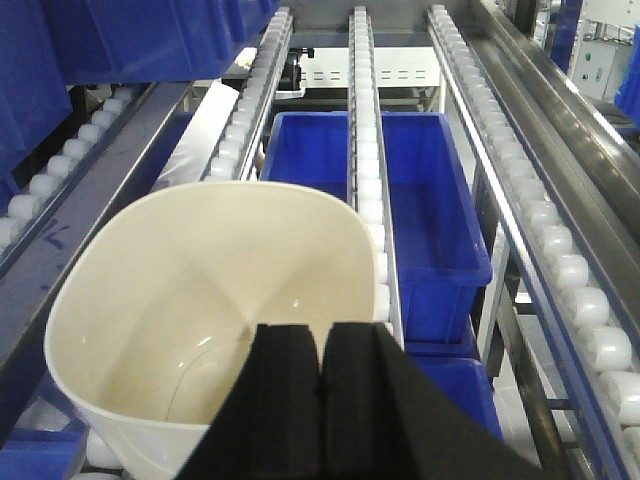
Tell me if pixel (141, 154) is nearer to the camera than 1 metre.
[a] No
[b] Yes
b
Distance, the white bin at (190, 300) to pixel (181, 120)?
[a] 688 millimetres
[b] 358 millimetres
b
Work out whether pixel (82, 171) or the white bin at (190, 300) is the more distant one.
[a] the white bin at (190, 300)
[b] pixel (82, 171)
b
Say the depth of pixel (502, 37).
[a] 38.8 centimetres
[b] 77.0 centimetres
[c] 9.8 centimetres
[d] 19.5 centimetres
b
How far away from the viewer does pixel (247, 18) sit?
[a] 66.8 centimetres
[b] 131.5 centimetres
a
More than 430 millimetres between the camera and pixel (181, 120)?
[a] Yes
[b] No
a
